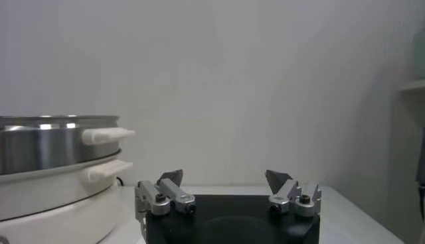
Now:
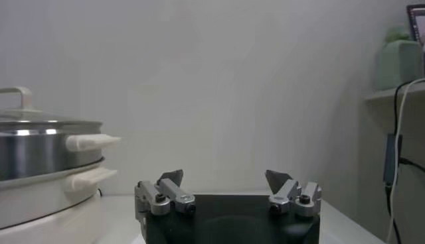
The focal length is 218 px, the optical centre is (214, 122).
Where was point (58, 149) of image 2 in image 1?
[76, 142]
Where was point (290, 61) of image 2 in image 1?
[313, 51]
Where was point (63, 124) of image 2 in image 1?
[79, 119]
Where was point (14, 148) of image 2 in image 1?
[38, 141]
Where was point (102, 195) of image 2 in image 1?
[123, 185]
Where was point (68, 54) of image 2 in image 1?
[90, 50]
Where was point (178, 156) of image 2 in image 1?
[195, 150]
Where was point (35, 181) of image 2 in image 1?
[55, 172]
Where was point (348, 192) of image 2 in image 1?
[374, 191]
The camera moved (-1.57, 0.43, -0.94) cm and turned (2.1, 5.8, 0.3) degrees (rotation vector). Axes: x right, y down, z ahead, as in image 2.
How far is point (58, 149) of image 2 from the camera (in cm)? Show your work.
Same point in image 1: (76, 142)
Lens distortion: small
Corrected for the turn = (76, 142) rotated by (-2.1, -5.8, -0.3) degrees = (42, 153)
Shift in x = 42 − 58 = -16 px
Pixels from centre = 42 − 214 = -172 px
Depth = (focal length × move right − pixels from centre × move ahead) / shift = (218 × (-1.57) − (-172) × (-0.94)) / (-16) = (-342.26 − 161.68) / (-16) = -503.94 / (-16) = 31.5 cm
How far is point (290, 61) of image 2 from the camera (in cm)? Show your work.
Same point in image 1: (313, 51)
Lens distortion: small
Corrected for the turn = (313, 51) rotated by (-2.1, -5.8, -0.3) degrees = (286, 62)
Shift in x = 286 − 290 = -4 px, too small to triangulate
Depth ≈ 70.9 cm
